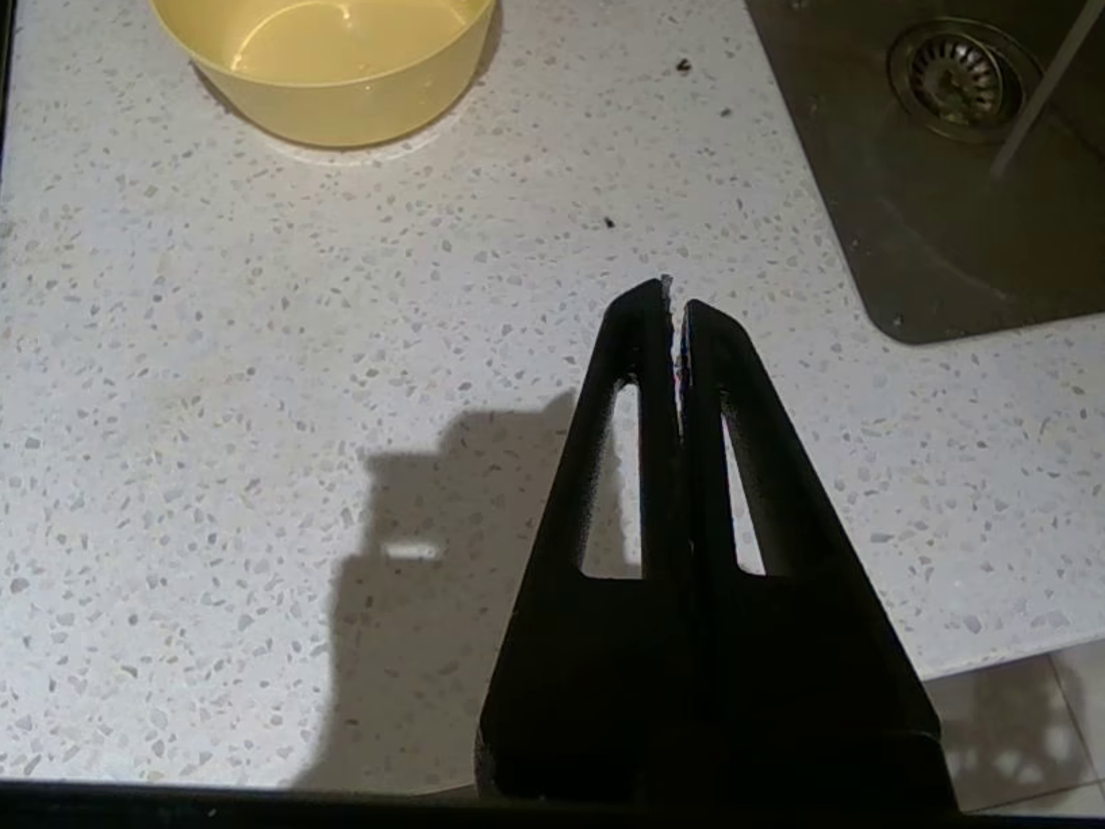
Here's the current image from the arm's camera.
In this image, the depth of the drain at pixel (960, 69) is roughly 0.65 m.
